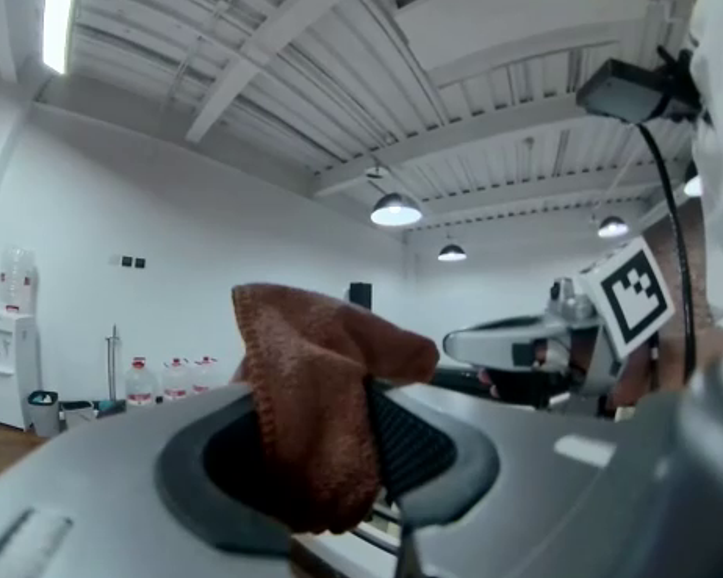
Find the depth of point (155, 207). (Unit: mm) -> Its depth is about 1293 mm.
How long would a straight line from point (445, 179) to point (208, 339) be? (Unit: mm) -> roughly 2929 mm
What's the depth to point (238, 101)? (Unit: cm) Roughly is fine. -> It's about 124 cm away.
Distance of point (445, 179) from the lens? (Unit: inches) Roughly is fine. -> Depth: 99 in.
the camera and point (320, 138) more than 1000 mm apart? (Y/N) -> Y
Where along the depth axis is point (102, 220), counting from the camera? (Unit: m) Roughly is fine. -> Depth: 0.98 m.
